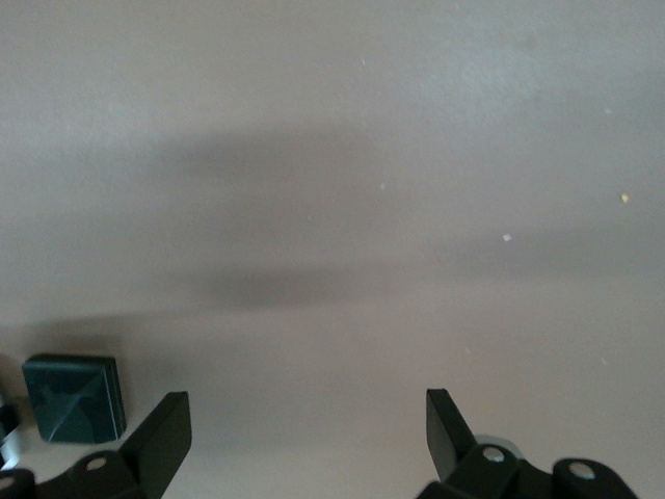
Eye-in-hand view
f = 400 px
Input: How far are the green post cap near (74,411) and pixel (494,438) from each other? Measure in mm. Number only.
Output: 364
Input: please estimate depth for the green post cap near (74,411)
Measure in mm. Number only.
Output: 344
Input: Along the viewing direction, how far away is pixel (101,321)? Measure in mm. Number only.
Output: 332
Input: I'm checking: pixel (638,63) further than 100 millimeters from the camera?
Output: yes
